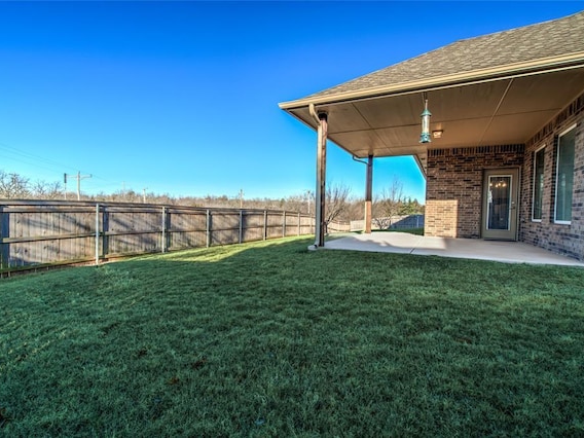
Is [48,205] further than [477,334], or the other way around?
[48,205]

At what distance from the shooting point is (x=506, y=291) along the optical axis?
339 cm

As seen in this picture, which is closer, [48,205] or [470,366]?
[470,366]

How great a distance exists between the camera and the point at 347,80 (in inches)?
257

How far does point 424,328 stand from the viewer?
248cm

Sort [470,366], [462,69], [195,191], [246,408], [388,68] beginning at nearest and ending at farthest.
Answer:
[246,408], [470,366], [462,69], [388,68], [195,191]

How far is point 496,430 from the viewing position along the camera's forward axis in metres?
1.38

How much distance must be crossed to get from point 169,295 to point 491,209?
9.38 m

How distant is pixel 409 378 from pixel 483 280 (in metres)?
2.72

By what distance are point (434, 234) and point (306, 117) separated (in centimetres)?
596

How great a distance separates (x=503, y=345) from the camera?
217cm

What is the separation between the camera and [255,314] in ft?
9.24

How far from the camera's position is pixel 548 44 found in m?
4.81

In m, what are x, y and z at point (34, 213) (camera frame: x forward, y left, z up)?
(6.42, 5.96, 0.13)

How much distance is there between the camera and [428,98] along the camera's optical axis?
17.6 ft

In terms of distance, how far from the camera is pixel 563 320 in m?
2.59

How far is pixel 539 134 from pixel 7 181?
931 inches

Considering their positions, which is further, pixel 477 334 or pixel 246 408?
pixel 477 334

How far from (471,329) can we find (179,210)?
361 inches

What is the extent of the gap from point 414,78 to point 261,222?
32.1ft

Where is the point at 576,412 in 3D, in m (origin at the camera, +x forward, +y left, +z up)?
(1.50, -1.39, -0.95)

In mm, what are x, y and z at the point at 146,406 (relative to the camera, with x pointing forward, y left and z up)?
(1531, 789, -1013)

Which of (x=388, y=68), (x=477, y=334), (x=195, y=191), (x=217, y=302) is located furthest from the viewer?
(x=195, y=191)
